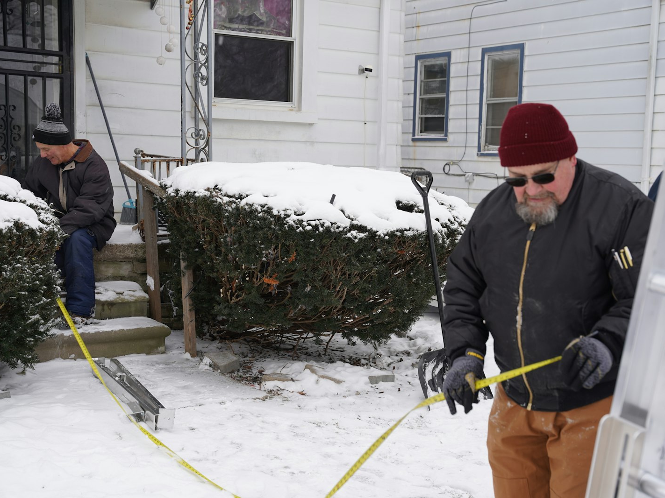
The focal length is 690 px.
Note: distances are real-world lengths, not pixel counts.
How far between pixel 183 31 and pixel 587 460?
5991 millimetres

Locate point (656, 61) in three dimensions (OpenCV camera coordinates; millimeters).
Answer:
(4395, -2540, 9319)

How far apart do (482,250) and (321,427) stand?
2185 mm

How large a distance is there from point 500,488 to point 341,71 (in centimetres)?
677

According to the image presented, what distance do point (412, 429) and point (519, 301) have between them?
2254 mm

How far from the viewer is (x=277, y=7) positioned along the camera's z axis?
324 inches

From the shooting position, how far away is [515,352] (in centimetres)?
240

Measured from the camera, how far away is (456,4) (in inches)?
482

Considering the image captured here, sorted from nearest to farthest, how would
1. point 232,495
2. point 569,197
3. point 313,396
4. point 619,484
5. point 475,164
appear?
point 619,484, point 569,197, point 232,495, point 313,396, point 475,164

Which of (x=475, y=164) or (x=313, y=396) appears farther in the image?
(x=475, y=164)

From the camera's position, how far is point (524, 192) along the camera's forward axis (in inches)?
91.0

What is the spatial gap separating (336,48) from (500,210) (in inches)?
253

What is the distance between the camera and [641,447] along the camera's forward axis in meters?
1.39

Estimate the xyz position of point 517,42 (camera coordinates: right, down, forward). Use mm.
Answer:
(3036, -3388, 11301)

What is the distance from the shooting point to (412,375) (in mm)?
5389

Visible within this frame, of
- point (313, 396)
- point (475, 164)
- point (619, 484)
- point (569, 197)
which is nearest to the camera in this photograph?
point (619, 484)

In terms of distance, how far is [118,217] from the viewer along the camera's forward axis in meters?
7.51

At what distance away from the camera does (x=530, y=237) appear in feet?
7.66

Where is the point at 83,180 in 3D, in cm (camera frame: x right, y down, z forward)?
(-207, -57, 575)

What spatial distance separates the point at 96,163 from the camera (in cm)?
584

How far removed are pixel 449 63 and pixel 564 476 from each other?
436 inches

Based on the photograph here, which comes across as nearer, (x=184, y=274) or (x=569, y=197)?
(x=569, y=197)

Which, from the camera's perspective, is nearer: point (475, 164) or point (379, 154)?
point (379, 154)
